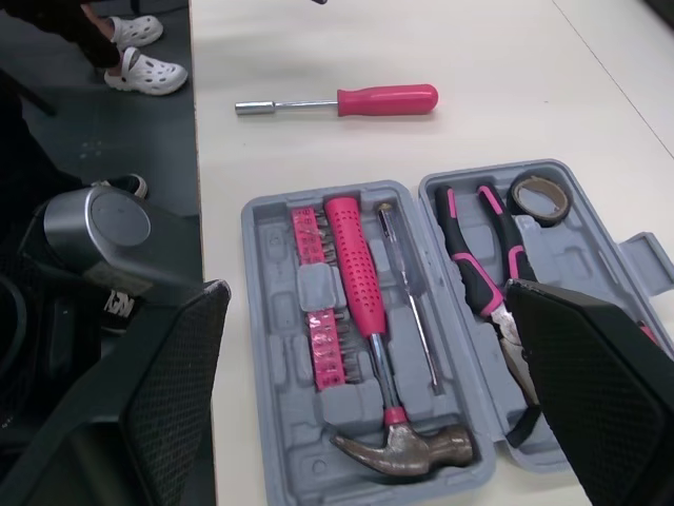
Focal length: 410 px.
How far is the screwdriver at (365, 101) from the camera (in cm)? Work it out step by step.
Real span ≈ 17.3 cm
Edge pixels: (235, 106), (437, 99)
Span in pixels = √((437 - 235)² + (106 - 99)²) = 202 px
Depth = focal length × real span / span in pixels = 410 × 17.3 / 202 = 35.1 cm
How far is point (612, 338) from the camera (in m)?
0.066
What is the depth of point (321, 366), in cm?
23.5
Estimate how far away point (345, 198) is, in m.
0.291
